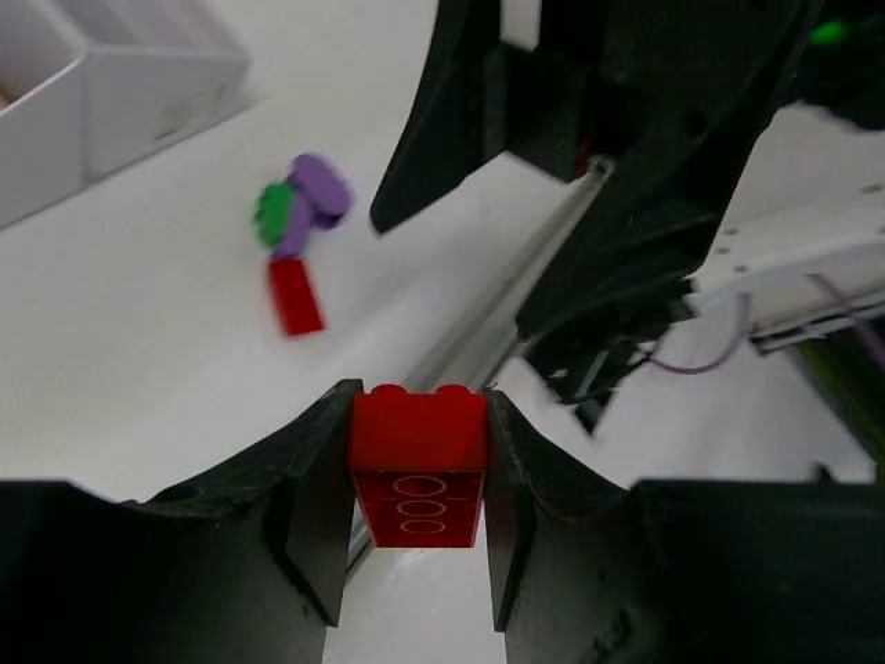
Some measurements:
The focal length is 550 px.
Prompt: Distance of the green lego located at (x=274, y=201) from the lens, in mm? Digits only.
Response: 444

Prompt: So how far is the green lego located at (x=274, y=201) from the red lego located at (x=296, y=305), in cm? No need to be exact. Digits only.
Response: 9

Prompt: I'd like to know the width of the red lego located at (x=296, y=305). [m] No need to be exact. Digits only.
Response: 0.03

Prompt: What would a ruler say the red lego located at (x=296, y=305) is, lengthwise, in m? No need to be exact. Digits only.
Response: 0.06

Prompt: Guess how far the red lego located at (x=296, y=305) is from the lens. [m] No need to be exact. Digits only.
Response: 0.43

